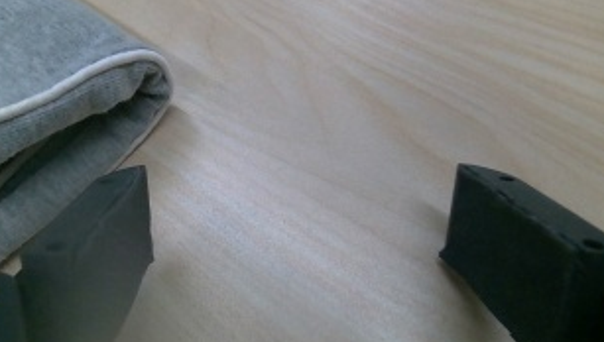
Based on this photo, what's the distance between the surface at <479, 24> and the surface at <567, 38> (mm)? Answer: 27 millimetres
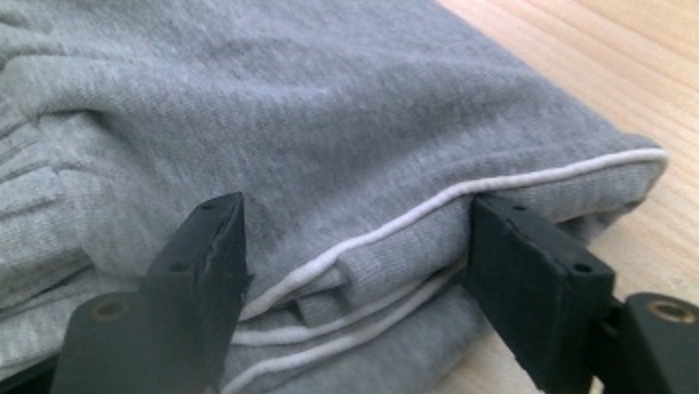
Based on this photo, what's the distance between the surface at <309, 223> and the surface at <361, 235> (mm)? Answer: 12 millimetres
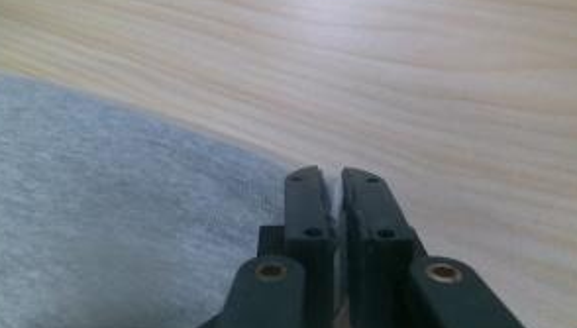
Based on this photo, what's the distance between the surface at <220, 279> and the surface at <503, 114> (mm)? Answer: 110 millimetres
